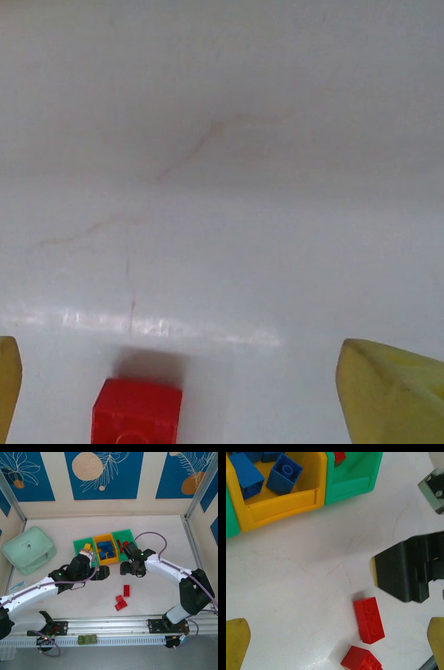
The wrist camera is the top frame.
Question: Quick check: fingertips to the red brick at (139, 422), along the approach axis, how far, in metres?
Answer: It's 0.03 m.

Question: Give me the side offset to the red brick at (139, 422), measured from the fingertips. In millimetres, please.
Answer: Close to 14 mm left.

